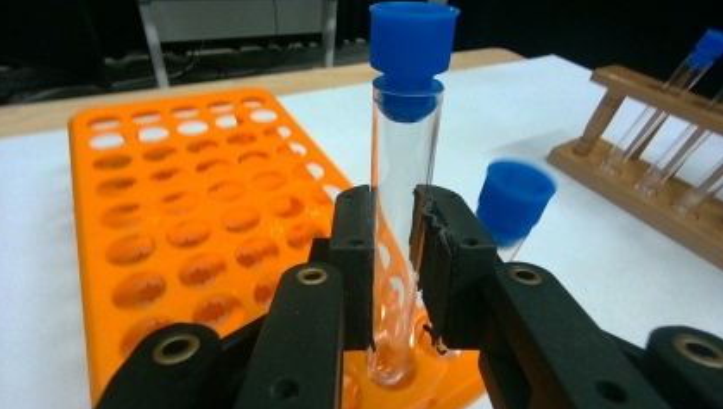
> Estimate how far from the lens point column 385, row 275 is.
86mm
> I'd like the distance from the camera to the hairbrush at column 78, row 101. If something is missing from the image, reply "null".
null
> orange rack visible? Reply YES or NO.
YES
